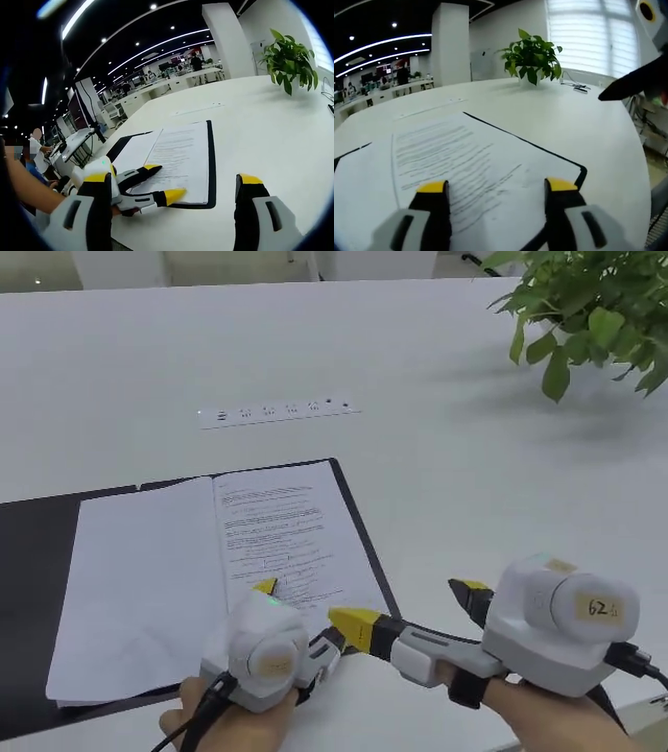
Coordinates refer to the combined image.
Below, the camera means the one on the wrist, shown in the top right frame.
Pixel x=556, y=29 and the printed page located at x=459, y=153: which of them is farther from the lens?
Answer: My answer is pixel x=556, y=29.
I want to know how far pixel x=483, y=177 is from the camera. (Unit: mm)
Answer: 128 millimeters or so.
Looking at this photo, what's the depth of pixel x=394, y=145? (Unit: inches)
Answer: 6.7 inches from the camera.
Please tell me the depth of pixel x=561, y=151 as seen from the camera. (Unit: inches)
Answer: 7.1 inches.
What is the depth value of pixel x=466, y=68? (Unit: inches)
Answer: Somewhere near 106.3 inches.
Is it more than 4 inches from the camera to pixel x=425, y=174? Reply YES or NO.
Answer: YES
